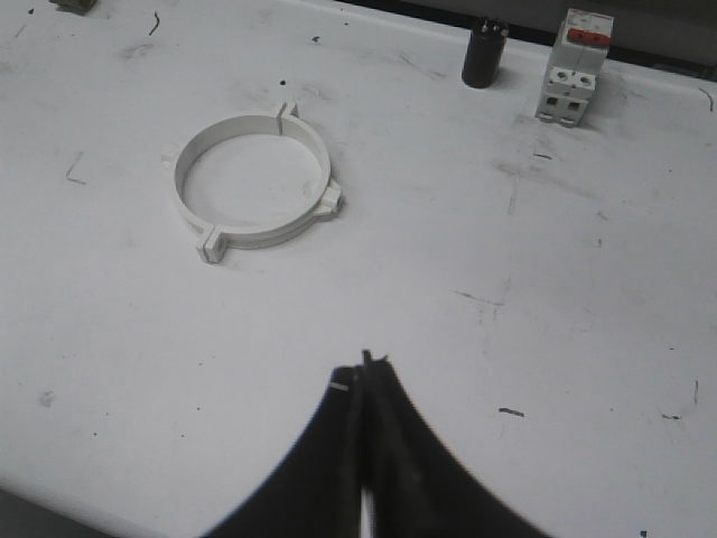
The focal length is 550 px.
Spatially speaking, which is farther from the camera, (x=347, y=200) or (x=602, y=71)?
(x=602, y=71)

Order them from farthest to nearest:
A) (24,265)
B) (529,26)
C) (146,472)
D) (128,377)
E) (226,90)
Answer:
(529,26) → (226,90) → (24,265) → (128,377) → (146,472)

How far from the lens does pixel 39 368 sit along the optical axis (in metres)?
0.36

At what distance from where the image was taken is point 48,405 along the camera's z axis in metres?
0.35

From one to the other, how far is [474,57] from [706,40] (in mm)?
206

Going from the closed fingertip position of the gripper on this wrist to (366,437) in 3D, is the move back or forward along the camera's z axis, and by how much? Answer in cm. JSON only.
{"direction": "back", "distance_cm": 2.9}

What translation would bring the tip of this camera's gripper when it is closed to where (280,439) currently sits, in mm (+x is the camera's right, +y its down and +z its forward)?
(-49, 80, 222)

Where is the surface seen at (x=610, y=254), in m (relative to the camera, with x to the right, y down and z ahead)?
(0.186, -0.001, 0.406)

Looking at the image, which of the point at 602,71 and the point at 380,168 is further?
the point at 602,71

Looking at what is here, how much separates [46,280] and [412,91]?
1.087ft

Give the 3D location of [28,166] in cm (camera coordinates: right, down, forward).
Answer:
(-26.2, -7.2, 44.7)

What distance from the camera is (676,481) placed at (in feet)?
1.07

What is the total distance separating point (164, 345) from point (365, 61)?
31.2 centimetres

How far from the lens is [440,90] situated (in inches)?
19.46

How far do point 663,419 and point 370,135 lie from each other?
11.71 inches

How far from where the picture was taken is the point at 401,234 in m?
0.42

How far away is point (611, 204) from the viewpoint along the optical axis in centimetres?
43.0

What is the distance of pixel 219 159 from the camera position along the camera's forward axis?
453mm

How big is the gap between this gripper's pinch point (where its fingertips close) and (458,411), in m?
0.25

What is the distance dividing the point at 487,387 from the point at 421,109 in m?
0.25

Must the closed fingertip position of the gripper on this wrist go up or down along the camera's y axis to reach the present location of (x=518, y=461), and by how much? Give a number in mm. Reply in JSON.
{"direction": "down", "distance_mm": 91}

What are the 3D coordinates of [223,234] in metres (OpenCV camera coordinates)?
(-0.095, -0.015, 0.396)

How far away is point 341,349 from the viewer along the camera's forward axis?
369 millimetres

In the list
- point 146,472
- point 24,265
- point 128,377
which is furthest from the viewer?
point 24,265

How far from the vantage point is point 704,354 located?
36.7 cm

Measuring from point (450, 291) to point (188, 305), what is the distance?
184 millimetres
